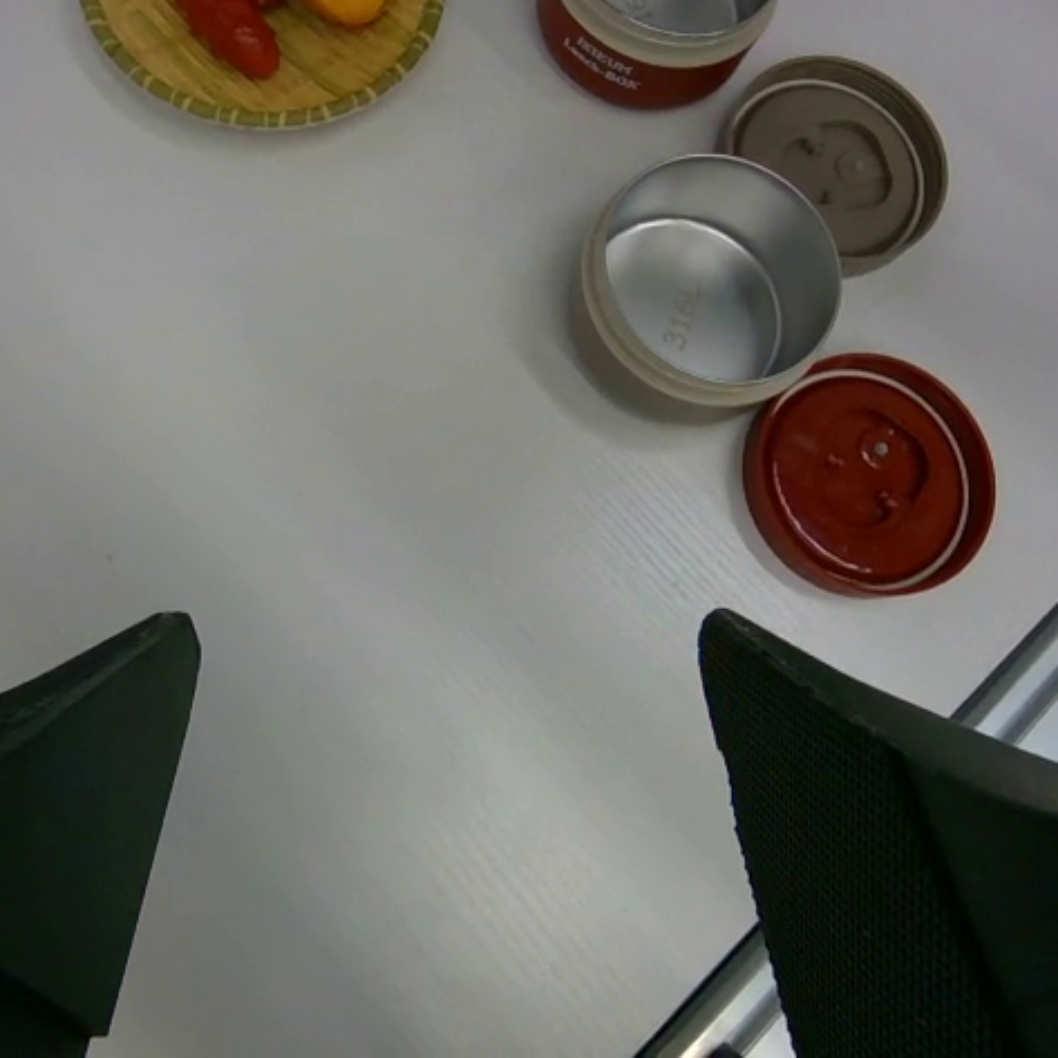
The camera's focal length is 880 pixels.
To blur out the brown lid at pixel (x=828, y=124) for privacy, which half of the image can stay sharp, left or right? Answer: Left.
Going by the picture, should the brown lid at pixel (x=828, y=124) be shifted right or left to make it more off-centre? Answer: Right.
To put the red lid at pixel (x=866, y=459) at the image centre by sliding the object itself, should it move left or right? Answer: Left.
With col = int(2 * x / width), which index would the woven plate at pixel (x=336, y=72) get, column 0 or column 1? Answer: Column 0.
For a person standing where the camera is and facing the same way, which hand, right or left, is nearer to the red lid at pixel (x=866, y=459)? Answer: Right.
